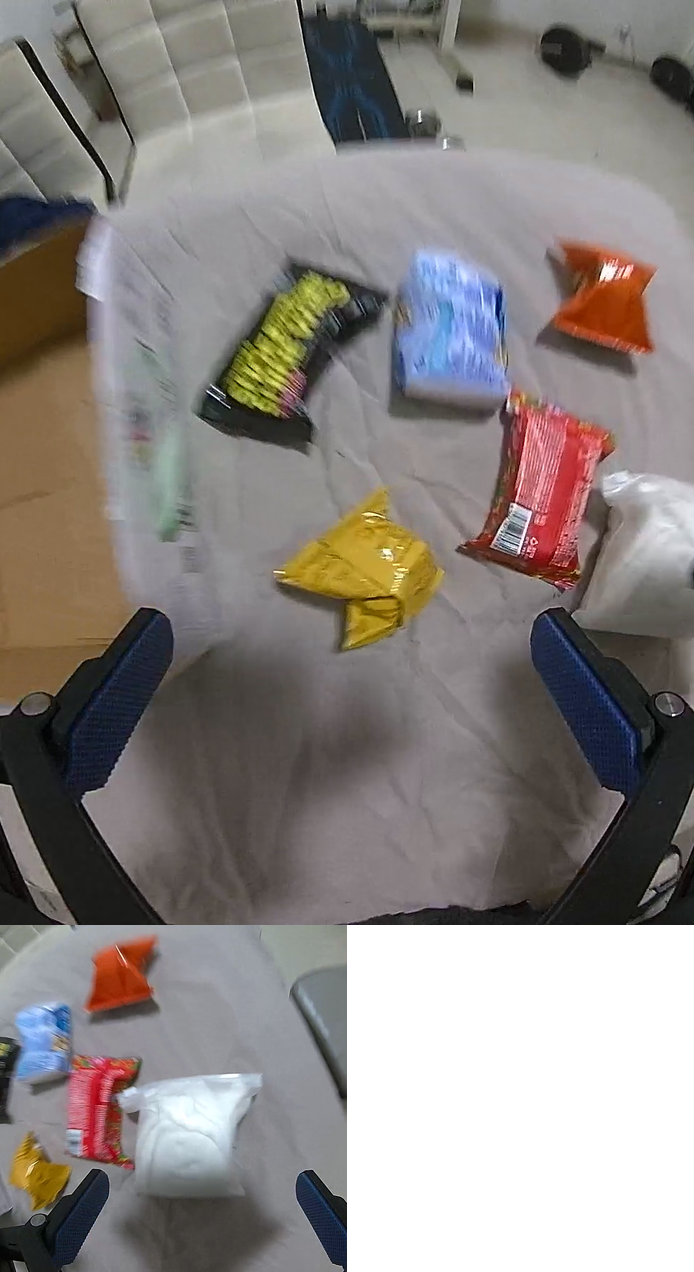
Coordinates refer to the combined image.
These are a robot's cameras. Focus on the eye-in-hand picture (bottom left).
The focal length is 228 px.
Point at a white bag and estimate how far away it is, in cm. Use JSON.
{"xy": [193, 1133], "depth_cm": 19.3}
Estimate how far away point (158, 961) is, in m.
0.237
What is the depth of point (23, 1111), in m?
0.244
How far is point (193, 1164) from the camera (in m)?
0.191
